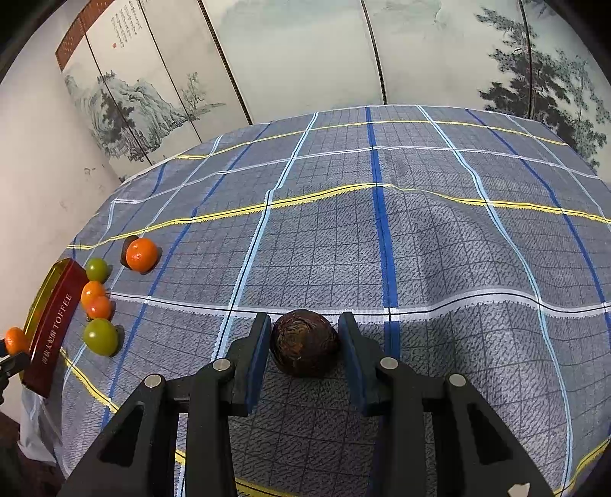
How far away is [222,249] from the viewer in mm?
200

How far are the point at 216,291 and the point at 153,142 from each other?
1.485 metres

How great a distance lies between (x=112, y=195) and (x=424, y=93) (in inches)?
42.06

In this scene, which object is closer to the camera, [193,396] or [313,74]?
[193,396]

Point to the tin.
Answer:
[54, 325]

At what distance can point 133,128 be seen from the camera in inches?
40.06

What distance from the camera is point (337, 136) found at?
0.984 feet

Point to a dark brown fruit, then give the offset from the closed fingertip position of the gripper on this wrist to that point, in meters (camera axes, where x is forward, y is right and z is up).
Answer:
(304, 342), offset (-0.030, -0.001, 0.000)

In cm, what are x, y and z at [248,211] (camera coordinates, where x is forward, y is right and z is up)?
(22.8, -5.6, 4.8)

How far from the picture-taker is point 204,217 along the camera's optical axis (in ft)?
0.810

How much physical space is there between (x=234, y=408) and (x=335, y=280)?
10.3cm

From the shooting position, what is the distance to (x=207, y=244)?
8.34 inches

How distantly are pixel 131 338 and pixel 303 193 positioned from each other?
0.214 m

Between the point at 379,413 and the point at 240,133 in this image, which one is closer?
the point at 379,413

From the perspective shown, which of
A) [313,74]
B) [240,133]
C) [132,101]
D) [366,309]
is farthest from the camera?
[132,101]

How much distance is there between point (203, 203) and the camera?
0.272m

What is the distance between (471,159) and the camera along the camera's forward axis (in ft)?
0.643

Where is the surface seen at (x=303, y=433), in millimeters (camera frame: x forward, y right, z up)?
(93, 0, -86)

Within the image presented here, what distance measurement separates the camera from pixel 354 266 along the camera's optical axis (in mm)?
151
